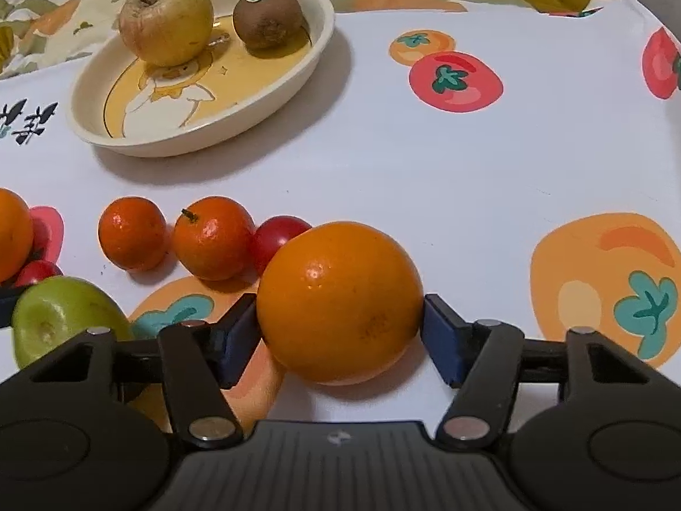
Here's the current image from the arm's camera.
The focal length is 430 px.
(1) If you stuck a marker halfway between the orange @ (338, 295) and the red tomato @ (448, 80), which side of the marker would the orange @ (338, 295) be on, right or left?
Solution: left
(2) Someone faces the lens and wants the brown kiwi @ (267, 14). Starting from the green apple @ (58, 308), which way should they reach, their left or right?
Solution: left
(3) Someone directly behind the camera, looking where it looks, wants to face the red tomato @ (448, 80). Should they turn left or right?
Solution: right
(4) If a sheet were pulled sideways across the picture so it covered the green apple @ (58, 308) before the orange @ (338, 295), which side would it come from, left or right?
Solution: left
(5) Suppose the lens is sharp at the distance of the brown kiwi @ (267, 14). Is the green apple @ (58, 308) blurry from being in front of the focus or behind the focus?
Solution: in front of the focus
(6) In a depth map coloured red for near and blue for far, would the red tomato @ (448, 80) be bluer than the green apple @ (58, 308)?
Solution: yes
